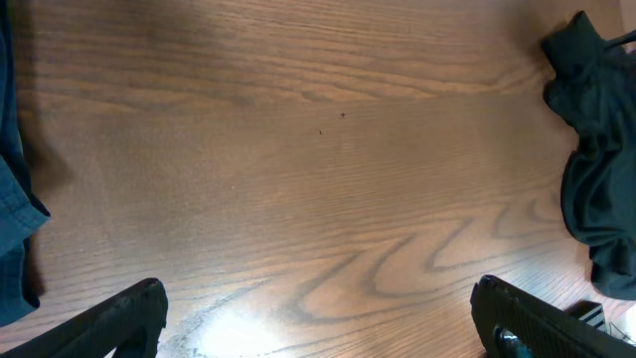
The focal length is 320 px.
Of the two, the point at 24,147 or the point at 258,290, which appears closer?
the point at 24,147

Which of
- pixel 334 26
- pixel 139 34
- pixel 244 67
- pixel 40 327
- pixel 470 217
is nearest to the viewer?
pixel 40 327

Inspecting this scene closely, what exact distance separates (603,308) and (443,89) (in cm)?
52.7

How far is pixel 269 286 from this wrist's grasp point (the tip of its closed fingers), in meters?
0.250

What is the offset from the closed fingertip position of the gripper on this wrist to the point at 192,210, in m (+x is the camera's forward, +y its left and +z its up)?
(0.207, 0.119, 0.005)

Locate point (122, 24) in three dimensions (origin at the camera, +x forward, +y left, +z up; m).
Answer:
(0.289, 0.179, 0.140)

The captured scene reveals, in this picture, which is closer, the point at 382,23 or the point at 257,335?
the point at 257,335

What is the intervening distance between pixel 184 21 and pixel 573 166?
66.5 centimetres

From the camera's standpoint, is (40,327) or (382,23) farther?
(382,23)

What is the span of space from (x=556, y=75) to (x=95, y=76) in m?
0.711

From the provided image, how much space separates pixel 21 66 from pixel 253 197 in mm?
216

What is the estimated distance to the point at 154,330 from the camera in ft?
0.290

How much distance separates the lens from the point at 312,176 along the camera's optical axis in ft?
1.179

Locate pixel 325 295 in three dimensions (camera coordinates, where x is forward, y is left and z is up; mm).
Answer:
(354, -5, -128)

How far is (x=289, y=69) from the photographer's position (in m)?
0.358

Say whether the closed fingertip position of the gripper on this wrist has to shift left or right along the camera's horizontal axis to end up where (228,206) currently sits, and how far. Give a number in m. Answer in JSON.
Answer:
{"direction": "left", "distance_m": 0.090}

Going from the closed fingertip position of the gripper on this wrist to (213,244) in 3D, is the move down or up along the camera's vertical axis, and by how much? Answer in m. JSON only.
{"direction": "down", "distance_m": 0.028}

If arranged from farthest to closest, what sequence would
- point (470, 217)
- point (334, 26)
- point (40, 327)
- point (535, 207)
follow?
point (535, 207), point (470, 217), point (334, 26), point (40, 327)

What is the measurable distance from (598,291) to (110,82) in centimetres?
82.4

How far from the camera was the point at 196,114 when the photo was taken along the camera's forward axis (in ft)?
1.019

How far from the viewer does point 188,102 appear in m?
0.308

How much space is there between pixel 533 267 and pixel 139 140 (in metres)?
0.582

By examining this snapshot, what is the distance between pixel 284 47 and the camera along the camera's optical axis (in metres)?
0.357

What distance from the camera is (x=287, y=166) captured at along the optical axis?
347mm

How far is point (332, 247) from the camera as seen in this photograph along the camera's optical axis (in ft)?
1.189

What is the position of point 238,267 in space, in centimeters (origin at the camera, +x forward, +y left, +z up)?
(31.7, 8.0, -8.6)

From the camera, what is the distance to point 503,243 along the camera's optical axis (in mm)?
488
